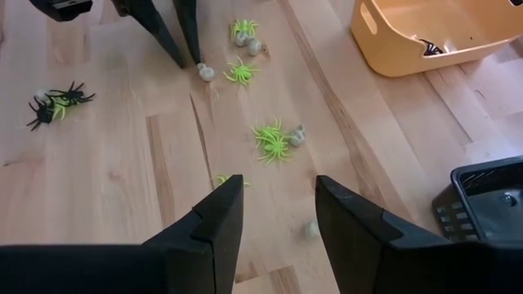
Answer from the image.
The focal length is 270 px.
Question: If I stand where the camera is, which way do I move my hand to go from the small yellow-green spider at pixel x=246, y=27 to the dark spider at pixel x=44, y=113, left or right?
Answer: Left.

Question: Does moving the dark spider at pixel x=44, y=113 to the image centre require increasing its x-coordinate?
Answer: Yes.

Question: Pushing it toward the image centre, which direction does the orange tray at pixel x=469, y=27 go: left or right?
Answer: Left.

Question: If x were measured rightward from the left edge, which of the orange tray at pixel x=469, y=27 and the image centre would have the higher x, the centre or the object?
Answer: The object.

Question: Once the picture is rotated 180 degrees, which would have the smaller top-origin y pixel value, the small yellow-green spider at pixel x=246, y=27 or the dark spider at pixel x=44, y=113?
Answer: The dark spider.

